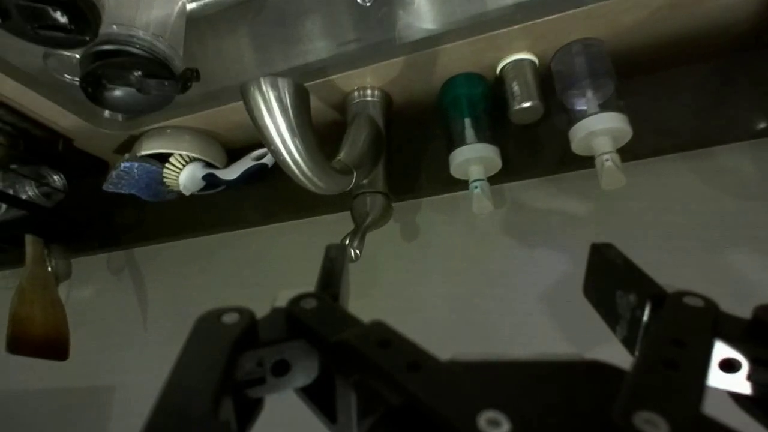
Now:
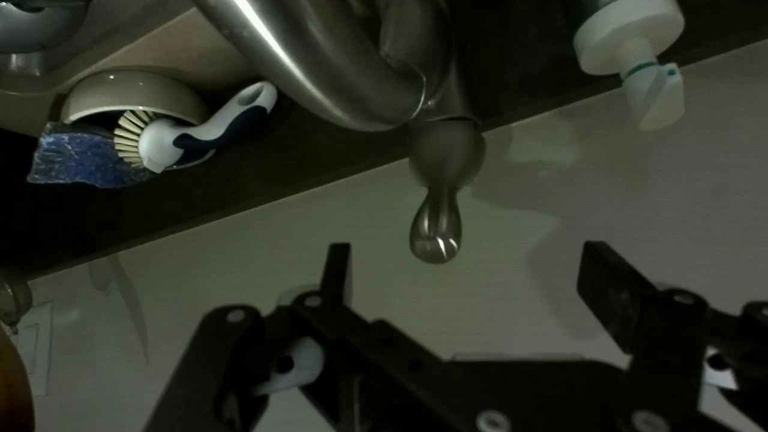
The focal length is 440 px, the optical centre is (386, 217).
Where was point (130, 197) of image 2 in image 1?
[154, 209]
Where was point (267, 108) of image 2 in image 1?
[269, 164]
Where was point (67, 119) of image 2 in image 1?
[139, 153]
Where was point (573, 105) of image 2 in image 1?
[458, 193]
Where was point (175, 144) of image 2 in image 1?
[203, 178]
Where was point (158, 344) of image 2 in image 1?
[155, 318]
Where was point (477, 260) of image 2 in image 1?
[388, 280]
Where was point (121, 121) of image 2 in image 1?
[171, 159]
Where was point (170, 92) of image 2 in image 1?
[206, 144]
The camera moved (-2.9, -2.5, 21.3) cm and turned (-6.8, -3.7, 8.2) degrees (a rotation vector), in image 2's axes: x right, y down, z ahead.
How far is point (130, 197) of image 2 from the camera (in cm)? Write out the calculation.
Same point in image 1: (154, 209)
Lens distortion: small
Without the rotation = (154, 209) rotated by (6.8, 3.7, -8.2) degrees = (186, 188)
Parallax in x = 186 - 130 = 56 px
Pixels from centre = 186 - 386 = -200 px
Depth = (focal length * move right - pixels from centre * move ahead) / parallax = (440 * (-2.9) - (-200) * 21.3) / 56 = (-1276 - (-4260)) / 56 = 2984 / 56 = 53.3 cm
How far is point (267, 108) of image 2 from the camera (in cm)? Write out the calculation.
Same point in image 1: (269, 164)
Lens distortion: small
Without the rotation = (269, 164) rotated by (6.8, 3.7, -8.2) degrees = (287, 127)
Parallax in x = 287 - 267 = 20 px
Pixels from centre = 287 - 386 = -99 px
Depth = (focal length * move right - pixels from centre * move ahead) / parallax = (440 * (-2.9) - (-99) * 21.3) / 20 = (-1276 - (-2108.7)) / 20 = 832.7 / 20 = 41.6 cm
